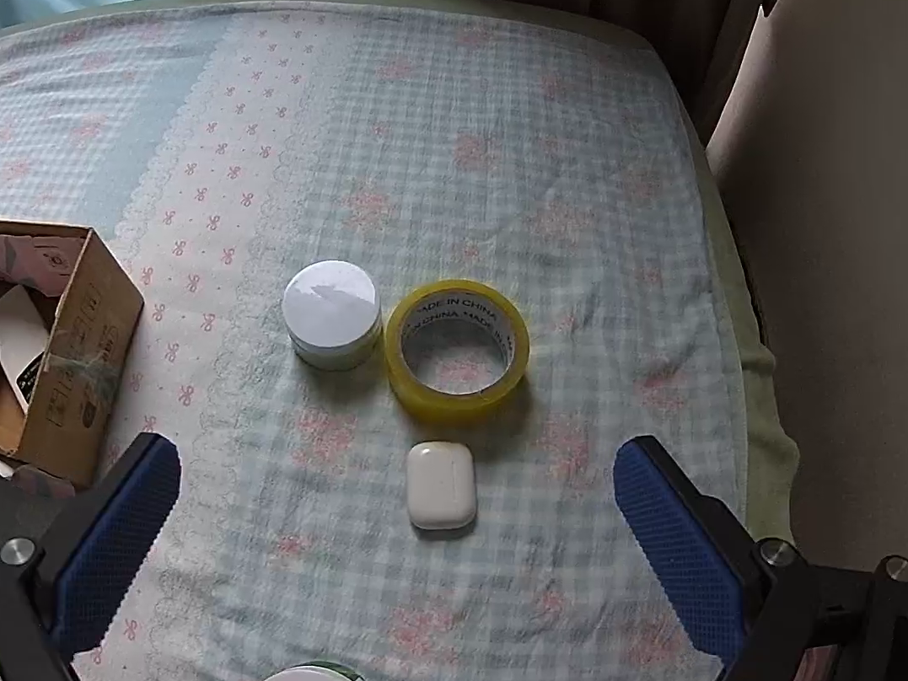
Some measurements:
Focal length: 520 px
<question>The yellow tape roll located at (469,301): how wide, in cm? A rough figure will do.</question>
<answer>10 cm</answer>
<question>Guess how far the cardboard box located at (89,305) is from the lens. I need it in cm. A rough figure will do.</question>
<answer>32 cm</answer>
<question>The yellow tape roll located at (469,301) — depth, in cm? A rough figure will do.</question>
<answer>37 cm</answer>
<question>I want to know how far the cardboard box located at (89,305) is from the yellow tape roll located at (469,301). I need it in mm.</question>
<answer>272 mm</answer>
